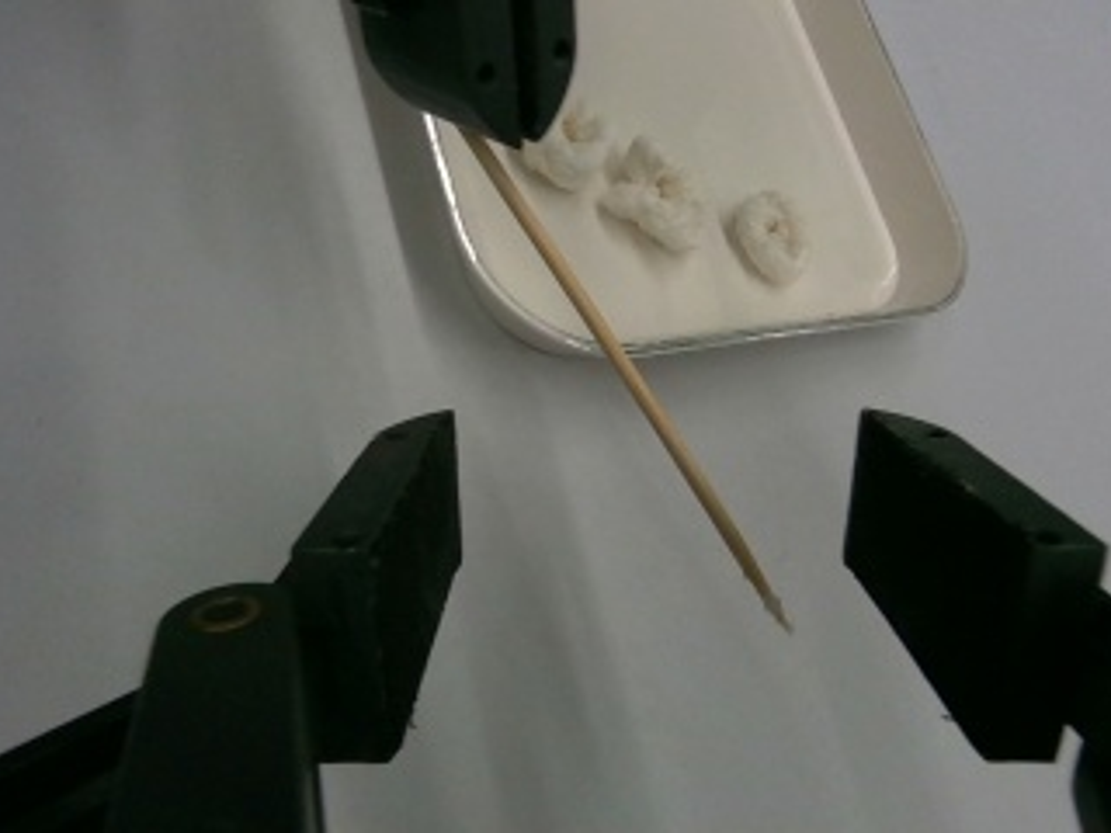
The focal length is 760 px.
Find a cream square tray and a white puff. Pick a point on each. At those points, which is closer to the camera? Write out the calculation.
Cream square tray: at (751, 81), depth ~ 22.0 cm
White puff: at (654, 199), depth ~ 17.2 cm
Compare the depths: 17.2 < 22.0
Closer: white puff
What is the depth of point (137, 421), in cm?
12.3
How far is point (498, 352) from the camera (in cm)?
15.7
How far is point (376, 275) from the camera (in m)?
0.150
